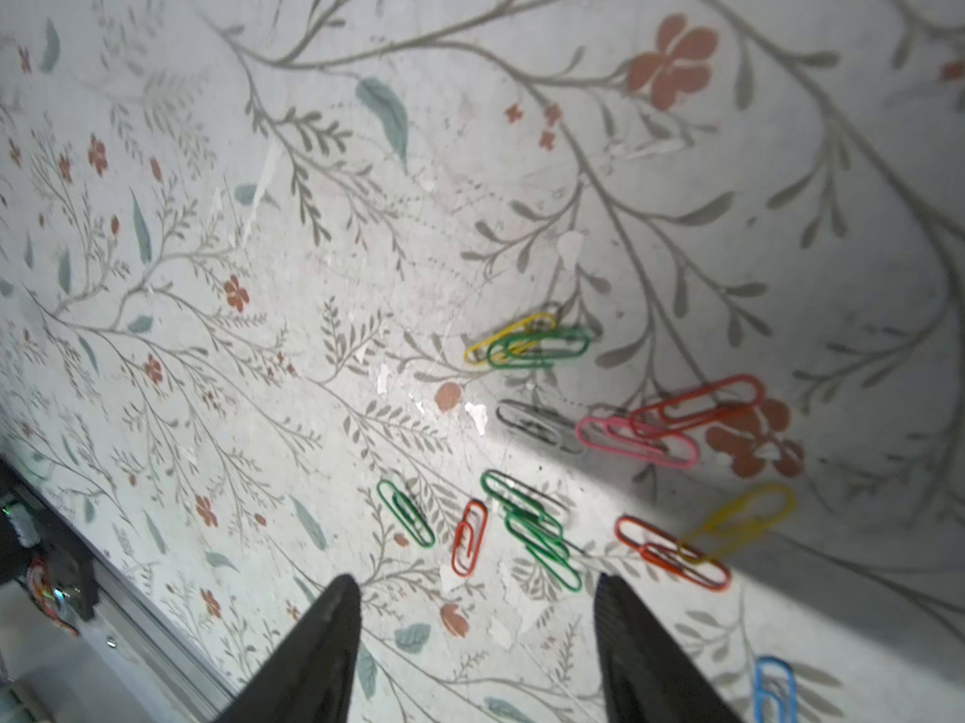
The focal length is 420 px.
* **the paperclips near (535, 530) left/right from fingers:** right by 1.5 cm
* **the paperclips near (535, 530) ahead of fingertips along the gripper's axis:** 2.9 cm
